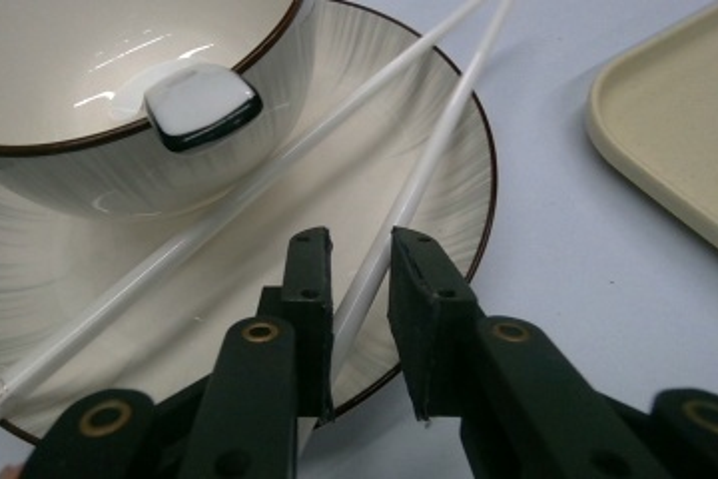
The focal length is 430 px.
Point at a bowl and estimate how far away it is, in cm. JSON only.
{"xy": [90, 170], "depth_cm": 9.9}
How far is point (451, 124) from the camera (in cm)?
14.4
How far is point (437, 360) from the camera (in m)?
0.075
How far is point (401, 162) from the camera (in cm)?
15.8
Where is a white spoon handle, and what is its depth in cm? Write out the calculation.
Position in the image: (198, 106)
Endpoints: (155, 127), (246, 81)
Size in the image = √((246 − 155)² + (127 − 81)²) = 102 px
True size ≈ 1.7 cm
Depth = focal length × true size ÷ size in the image = 430 × 1.7 ÷ 102 = 7.2 cm
